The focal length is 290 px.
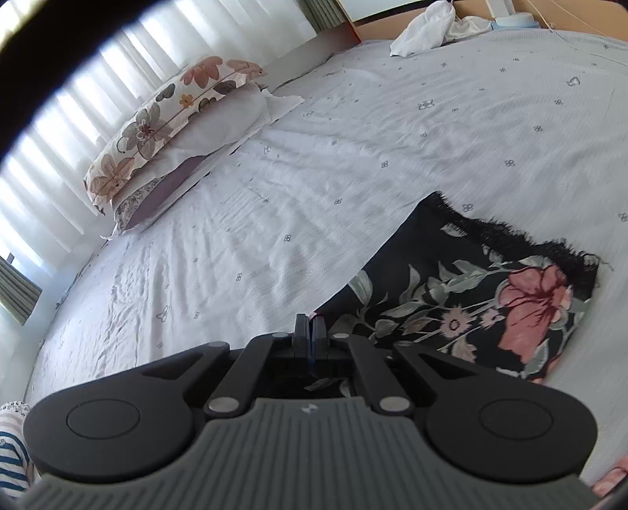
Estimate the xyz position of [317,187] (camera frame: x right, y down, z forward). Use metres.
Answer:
(0.006, -0.094, 0.427)

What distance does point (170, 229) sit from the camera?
69.0cm

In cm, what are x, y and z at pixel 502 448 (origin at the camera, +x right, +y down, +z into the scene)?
(3.6, 3.7, 3.7)

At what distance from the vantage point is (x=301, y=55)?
1.214 m

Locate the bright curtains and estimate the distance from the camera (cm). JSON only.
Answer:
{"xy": [79, 117], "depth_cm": 90.4}

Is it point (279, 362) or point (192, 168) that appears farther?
point (192, 168)

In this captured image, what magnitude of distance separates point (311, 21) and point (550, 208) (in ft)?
4.811

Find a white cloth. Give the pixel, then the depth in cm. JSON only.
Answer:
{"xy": [424, 31], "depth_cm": 61.4}

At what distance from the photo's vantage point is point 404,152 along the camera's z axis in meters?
0.370

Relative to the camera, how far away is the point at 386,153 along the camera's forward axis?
394mm

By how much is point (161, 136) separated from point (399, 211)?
789 millimetres

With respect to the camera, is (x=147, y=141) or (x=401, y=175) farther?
(x=147, y=141)

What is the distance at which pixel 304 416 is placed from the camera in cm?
5.3

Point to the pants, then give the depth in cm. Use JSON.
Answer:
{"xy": [471, 297], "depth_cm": 18.6}

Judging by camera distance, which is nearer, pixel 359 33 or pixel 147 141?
pixel 147 141

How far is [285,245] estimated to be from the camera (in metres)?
0.368

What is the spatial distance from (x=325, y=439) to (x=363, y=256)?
24.9 cm

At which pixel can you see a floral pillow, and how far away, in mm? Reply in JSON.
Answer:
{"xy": [156, 121], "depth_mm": 748}

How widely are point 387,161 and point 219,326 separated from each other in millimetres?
304

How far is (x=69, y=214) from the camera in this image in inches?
41.61

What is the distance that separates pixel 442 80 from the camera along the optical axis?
1.500ft
